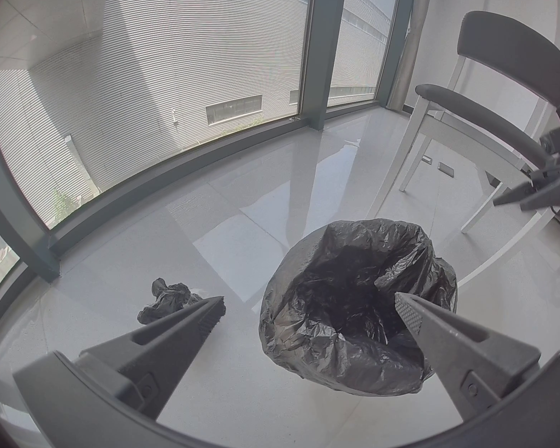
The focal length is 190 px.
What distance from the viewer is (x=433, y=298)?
7.56 inches

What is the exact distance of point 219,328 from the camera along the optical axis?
365 mm

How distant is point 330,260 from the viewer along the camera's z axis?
0.235 metres

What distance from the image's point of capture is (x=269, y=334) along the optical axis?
0.599 feet

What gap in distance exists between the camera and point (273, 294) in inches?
7.97
